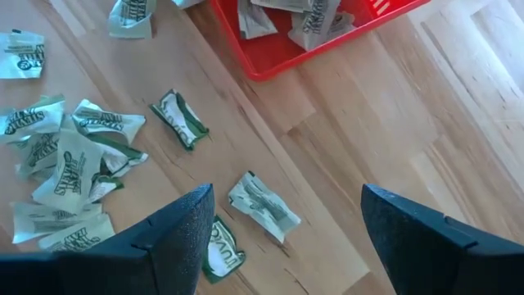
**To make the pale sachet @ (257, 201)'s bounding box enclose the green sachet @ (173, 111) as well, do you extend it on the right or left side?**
left

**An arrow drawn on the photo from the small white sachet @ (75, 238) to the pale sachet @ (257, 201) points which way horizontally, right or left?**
right

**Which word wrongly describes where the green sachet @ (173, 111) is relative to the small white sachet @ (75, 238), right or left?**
left

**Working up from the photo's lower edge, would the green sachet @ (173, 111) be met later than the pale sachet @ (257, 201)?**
yes

